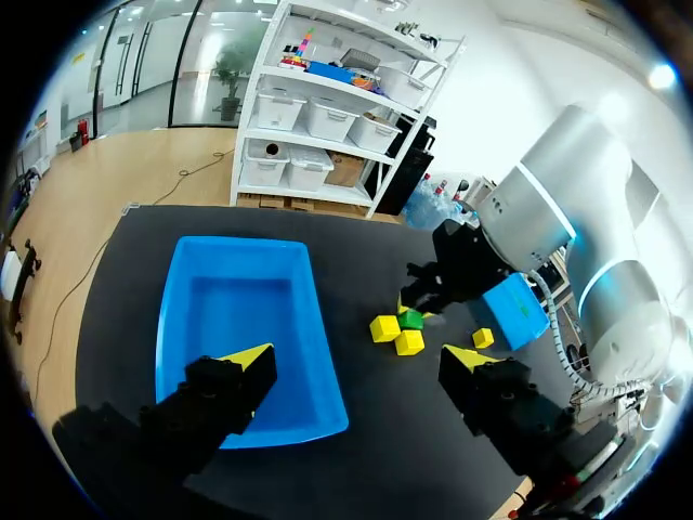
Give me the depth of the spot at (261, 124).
roughly 1072 mm

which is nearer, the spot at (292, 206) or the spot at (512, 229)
the spot at (512, 229)

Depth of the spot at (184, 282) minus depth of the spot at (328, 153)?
roughly -1316 mm

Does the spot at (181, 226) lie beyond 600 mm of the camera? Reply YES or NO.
NO

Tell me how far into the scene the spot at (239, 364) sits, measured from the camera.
roughly 73 mm

